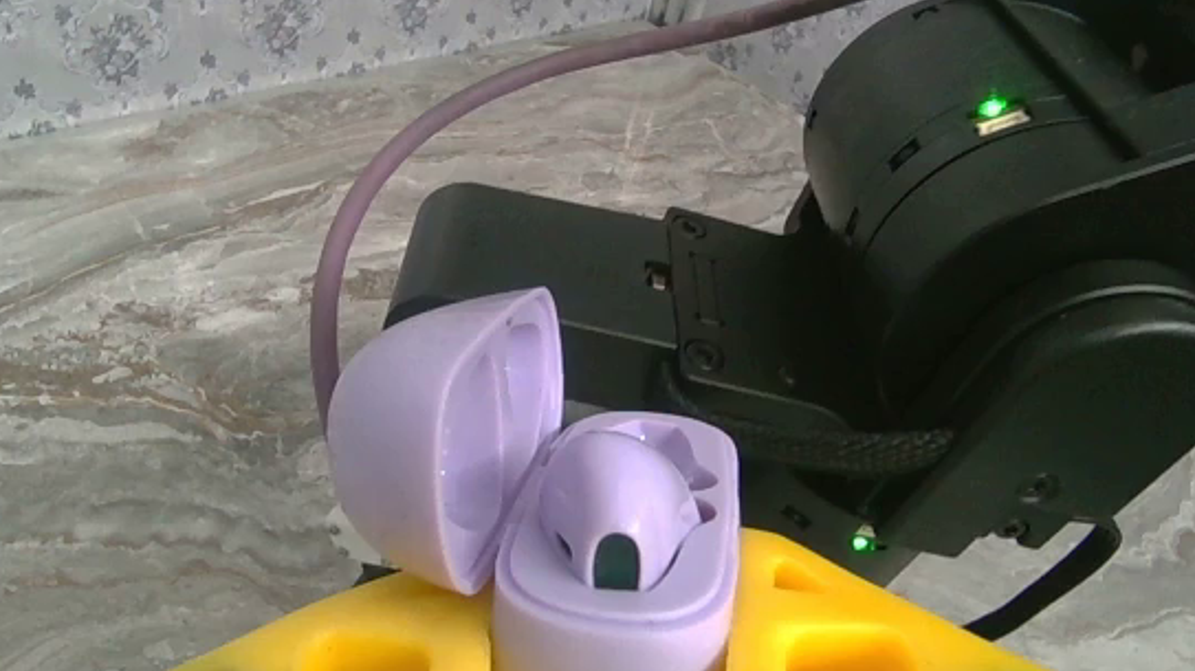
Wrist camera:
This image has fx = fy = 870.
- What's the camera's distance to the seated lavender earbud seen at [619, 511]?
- 6.8 cm
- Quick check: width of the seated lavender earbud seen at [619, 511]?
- 1.3 cm
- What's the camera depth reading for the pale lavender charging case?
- 6.9 cm
